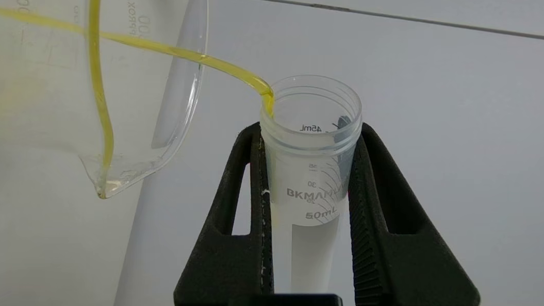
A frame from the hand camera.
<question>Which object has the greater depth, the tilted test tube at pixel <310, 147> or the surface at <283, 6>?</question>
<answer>The surface at <283, 6> is the more distant one.</answer>
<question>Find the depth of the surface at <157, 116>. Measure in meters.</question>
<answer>Maybe 0.368 m.</answer>
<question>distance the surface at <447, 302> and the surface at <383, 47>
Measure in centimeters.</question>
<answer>I get 35.3 cm.</answer>
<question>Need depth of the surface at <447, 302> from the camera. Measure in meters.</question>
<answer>0.089 m, roughly.</answer>
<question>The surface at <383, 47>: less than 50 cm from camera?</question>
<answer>Yes</answer>
